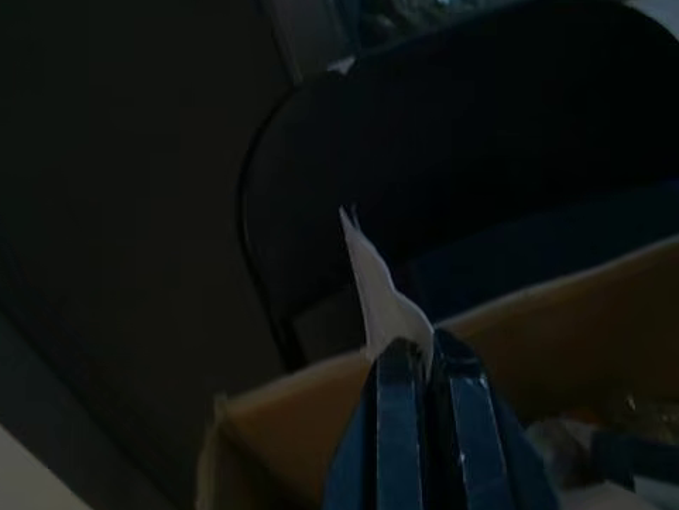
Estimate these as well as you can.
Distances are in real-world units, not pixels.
[INFO] Euclidean distance point (273, 72) to point (61, 301): 45.0 cm
[INFO] depth at point (504, 406): 8.1 cm
[INFO] camera depth of point (61, 301): 82.7 cm
[INFO] distance point (398, 328) to point (260, 216): 41.7 cm
[INFO] line length point (425, 488) to point (78, 441): 98.5 cm
